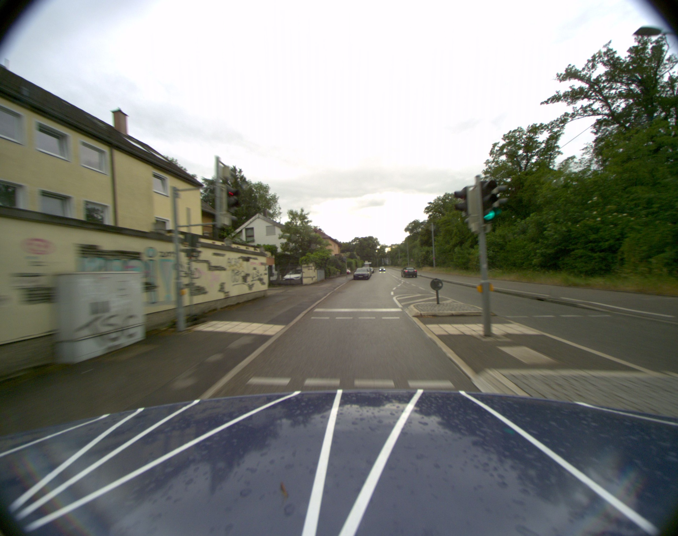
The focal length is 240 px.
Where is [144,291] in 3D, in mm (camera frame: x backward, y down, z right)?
(-5423, 480, -4459)

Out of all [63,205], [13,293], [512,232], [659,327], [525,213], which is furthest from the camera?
[525,213]

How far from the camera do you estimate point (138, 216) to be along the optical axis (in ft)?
42.5

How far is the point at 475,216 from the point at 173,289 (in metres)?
6.91

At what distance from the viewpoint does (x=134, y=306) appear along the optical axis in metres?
4.73

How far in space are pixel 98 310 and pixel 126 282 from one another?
0.66 metres

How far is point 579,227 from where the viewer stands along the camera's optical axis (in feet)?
46.2

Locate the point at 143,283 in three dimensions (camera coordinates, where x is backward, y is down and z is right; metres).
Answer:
(-5.40, 0.30, -4.45)

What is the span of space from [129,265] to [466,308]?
1022 cm

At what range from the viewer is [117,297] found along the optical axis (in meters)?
4.42

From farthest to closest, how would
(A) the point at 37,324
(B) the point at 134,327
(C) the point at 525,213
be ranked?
(C) the point at 525,213 → (B) the point at 134,327 → (A) the point at 37,324

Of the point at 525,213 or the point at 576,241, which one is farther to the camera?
the point at 525,213

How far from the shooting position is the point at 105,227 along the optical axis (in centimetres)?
1149

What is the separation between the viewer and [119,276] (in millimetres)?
4895

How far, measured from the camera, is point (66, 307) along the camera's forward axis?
371cm

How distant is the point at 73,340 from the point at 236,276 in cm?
569

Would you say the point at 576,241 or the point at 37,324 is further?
the point at 576,241

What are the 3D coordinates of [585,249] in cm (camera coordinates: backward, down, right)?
(-1357, -122, 1395)

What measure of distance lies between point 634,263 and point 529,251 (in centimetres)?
753

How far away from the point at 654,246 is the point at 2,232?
1904cm

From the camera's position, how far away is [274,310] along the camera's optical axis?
9.05 m

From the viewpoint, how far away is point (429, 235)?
218 feet

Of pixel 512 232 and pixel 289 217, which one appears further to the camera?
pixel 289 217
